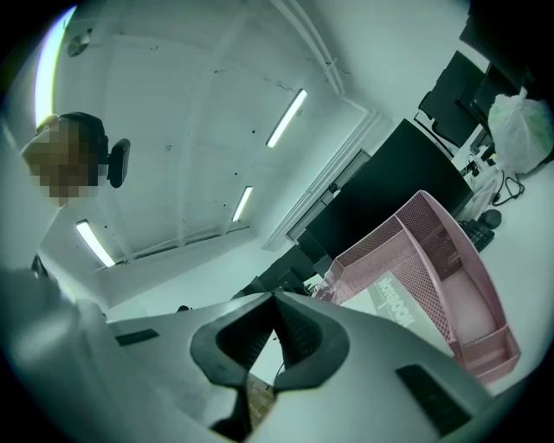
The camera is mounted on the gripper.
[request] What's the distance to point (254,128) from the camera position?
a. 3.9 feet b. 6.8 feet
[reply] b
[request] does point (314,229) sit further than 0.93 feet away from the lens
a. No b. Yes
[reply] b
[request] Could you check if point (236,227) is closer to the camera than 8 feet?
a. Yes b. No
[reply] b
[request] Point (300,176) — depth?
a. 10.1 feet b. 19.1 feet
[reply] a
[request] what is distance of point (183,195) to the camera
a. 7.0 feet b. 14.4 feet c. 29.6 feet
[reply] a
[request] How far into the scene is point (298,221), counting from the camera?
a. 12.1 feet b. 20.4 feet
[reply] a
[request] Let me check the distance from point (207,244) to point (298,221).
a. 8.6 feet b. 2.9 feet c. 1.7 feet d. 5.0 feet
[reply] a
